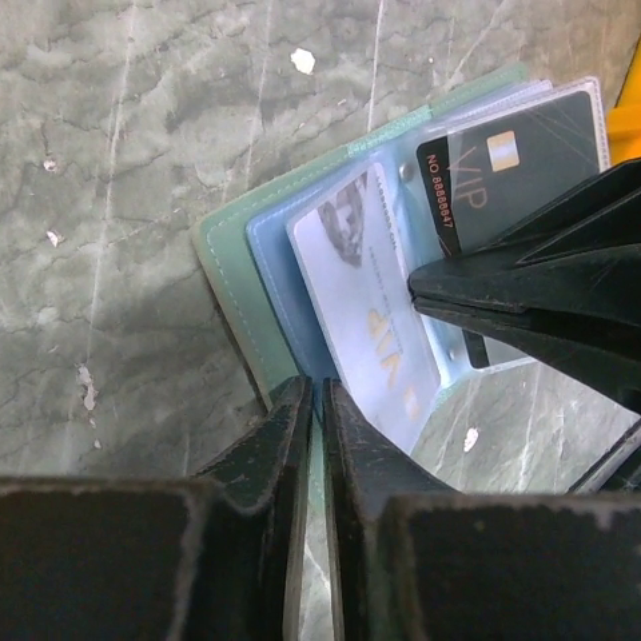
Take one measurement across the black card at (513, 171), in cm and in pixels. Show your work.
True size ≈ 5.4 cm
Edges: (431, 202), (596, 142)
Size in the image = √((596 - 431)² + (202 - 142)²) = 176 px
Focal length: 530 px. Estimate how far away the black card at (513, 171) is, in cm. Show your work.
Distance = focal length × true size / size in the image = 530 × 5.4 / 176 = 16.3 cm
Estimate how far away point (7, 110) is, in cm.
10.5
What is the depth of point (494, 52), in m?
0.199
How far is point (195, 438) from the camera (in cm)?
14.1
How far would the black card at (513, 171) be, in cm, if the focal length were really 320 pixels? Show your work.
Distance = focal length × true size / size in the image = 320 × 5.4 / 176 = 9.8 cm
